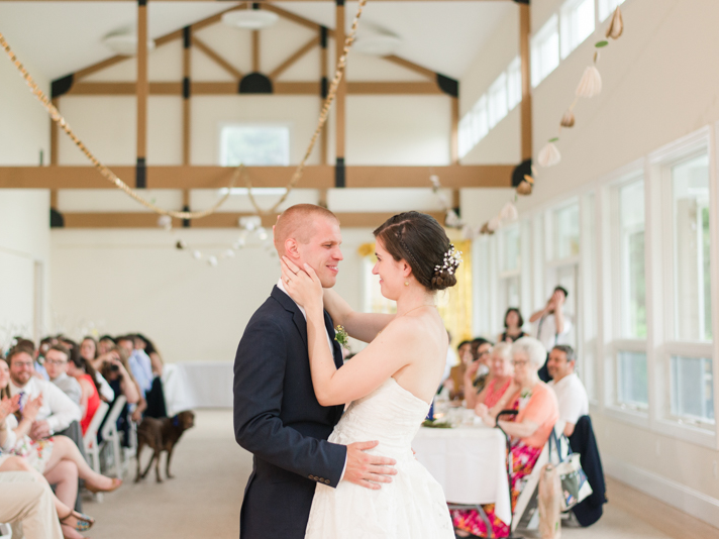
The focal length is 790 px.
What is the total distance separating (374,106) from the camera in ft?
45.9

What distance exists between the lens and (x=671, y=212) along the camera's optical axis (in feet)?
19.5

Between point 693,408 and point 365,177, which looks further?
point 365,177

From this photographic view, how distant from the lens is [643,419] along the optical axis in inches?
239

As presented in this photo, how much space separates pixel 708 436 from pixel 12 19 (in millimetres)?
10177

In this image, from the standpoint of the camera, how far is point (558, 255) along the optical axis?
27.8 ft

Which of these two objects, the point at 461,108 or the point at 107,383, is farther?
the point at 461,108

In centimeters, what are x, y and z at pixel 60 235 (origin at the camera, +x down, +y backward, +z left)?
(-60, -1395, 531)

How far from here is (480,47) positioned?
1173 centimetres

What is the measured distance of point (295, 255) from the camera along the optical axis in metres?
1.85

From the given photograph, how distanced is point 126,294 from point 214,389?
3.08 meters

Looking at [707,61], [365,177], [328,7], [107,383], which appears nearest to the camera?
[707,61]

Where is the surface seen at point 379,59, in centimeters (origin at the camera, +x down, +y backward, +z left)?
(-372, -1390, -35)

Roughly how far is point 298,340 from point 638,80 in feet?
16.9

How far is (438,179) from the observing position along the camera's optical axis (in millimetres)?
8957

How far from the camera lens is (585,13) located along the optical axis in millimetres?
7587

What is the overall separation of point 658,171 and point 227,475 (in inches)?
169

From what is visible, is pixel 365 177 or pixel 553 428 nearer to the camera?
pixel 553 428

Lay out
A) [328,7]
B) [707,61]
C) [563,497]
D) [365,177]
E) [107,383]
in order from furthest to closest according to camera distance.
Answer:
[328,7]
[365,177]
[107,383]
[707,61]
[563,497]

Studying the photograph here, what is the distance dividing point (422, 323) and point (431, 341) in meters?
0.05

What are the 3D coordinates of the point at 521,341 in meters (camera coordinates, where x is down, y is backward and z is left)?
(0.42, -4.53, -0.93)

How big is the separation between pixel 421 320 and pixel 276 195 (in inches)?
496

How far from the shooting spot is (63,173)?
8995 millimetres
